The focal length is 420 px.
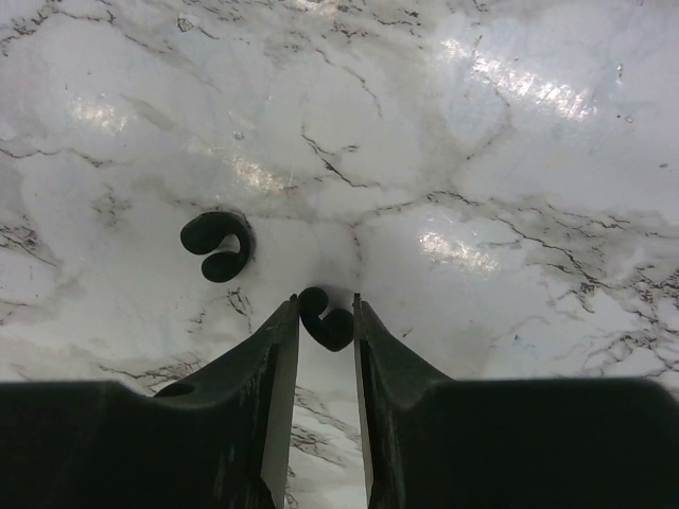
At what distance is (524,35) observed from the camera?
0.127 metres

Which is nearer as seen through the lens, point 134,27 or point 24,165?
point 134,27

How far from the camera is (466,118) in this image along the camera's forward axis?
0.452 feet

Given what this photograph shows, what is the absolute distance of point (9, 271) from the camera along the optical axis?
0.176 meters

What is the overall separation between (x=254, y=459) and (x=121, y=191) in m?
0.122

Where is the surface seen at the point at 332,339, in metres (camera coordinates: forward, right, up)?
(0.165, -0.004, -0.033)

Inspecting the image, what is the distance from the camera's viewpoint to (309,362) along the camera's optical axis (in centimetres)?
18.2

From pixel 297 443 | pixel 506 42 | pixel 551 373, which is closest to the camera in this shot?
pixel 506 42

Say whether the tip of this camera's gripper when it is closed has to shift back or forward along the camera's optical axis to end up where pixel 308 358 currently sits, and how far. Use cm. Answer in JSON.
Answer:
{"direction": "forward", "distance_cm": 3.3}

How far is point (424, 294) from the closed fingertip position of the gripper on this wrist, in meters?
0.042

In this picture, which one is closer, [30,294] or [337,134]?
[337,134]

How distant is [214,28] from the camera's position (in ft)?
0.435

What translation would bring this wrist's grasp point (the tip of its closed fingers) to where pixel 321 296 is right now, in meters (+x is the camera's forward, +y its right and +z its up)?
(0.016, -0.002, 0.004)

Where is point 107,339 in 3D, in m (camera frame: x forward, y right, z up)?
(0.186, -0.106, -0.037)

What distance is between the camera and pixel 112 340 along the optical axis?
0.186 m

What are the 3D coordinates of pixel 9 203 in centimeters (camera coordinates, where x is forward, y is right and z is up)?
(16.3, -13.2, 2.1)

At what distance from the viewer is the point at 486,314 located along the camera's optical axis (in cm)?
16.6

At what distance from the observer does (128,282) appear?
17.3 centimetres

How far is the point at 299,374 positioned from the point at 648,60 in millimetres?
171

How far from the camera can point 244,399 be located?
0.070m

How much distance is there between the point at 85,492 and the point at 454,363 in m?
0.162

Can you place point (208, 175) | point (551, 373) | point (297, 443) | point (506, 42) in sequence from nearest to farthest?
point (506, 42)
point (208, 175)
point (551, 373)
point (297, 443)

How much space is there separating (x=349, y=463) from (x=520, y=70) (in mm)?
186

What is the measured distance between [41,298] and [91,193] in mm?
59

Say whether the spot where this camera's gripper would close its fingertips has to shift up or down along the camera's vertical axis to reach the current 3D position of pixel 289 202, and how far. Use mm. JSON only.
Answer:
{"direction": "up", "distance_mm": 40}

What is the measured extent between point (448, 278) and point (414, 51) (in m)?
0.081
